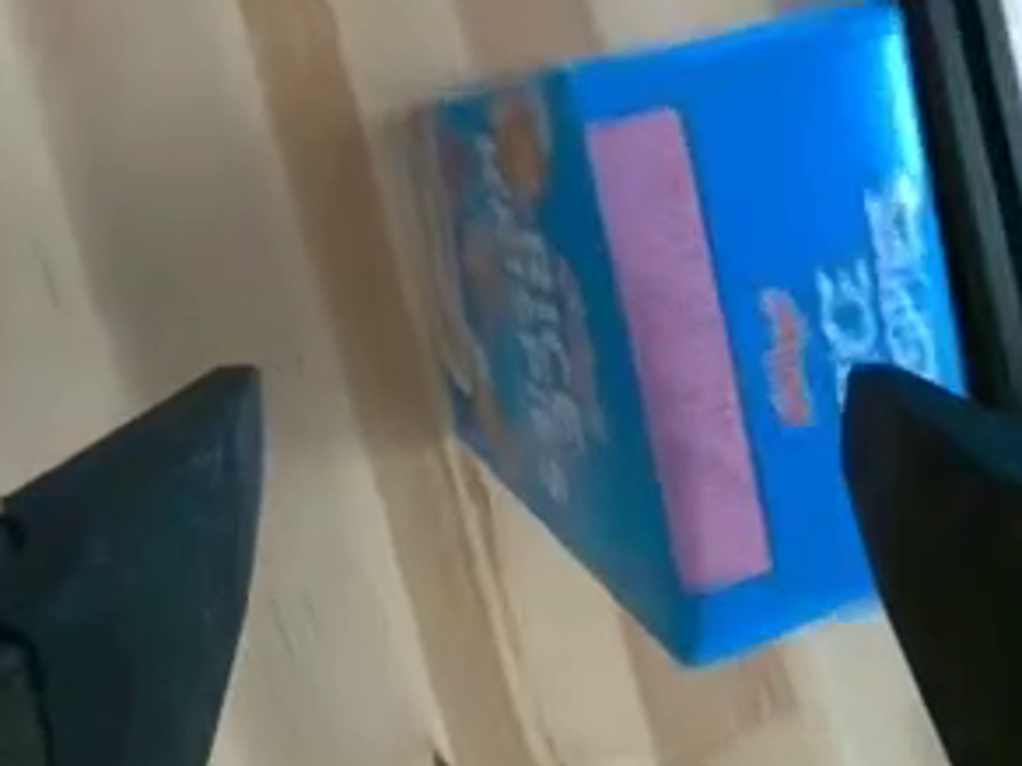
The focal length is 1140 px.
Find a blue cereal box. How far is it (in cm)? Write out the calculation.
Location: (673, 187)
Edges: (642, 54), (759, 640)
Apparent size = sqrt((759 - 642)**2 + (640 - 54)**2) = 598 px
Real size ~ 6.8 cm
Depth = focal length * real size / apparent size = 1140 * 6.8 / 598 = 13.0 cm
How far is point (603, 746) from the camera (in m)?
0.255
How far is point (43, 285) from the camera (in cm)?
22.5
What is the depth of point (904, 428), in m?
0.094
